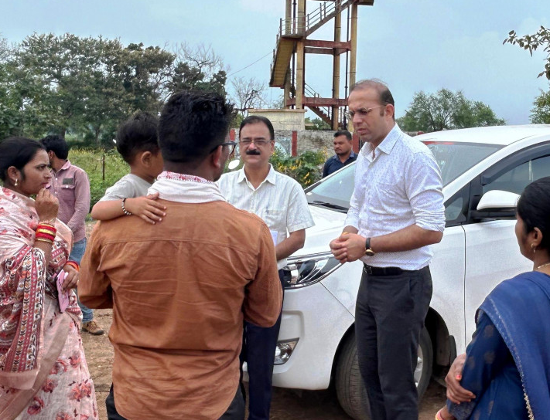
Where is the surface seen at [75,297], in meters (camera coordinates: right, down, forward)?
(-1.00, 0.44, 3.44)

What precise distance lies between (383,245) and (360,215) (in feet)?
1.07

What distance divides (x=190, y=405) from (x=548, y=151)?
375 cm

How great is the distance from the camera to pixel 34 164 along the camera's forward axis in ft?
10.4

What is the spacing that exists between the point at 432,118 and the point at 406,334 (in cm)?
6080

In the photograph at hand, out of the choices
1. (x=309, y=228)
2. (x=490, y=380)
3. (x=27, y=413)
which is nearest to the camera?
(x=490, y=380)

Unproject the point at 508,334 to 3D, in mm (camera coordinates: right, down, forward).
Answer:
(659, 352, 1945)

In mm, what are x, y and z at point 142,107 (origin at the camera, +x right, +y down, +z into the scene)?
(-6888, -5339, 35779)

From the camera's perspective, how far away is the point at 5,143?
10.4ft

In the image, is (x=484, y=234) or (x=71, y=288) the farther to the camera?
(x=484, y=234)

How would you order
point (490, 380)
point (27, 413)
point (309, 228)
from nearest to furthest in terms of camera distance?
point (490, 380)
point (27, 413)
point (309, 228)

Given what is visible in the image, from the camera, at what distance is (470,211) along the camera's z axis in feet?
14.9

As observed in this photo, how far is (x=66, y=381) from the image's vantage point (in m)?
3.30

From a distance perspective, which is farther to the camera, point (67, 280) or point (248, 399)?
point (248, 399)

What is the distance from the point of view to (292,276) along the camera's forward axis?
411 centimetres

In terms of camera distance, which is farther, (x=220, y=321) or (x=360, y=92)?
(x=360, y=92)

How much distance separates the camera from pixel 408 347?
3372mm

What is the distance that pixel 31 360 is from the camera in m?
3.07

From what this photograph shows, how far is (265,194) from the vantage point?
4007mm

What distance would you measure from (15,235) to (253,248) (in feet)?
4.46

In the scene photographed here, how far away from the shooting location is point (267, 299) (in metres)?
2.26

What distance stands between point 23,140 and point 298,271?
1747 mm

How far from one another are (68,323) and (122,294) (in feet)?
4.25
